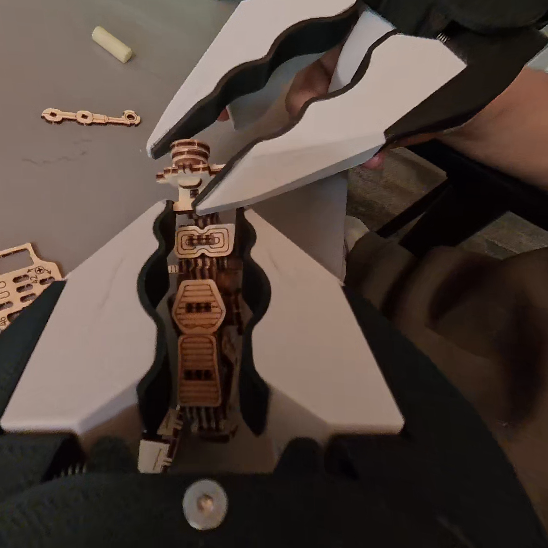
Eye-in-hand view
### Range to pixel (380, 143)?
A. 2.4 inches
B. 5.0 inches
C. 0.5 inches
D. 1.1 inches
B

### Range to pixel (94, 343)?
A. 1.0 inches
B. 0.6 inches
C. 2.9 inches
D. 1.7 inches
C

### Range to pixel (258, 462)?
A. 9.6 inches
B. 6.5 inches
B

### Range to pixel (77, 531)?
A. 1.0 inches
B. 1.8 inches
B

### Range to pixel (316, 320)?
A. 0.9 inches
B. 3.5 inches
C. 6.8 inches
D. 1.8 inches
B

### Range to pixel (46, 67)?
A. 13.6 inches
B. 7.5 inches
B

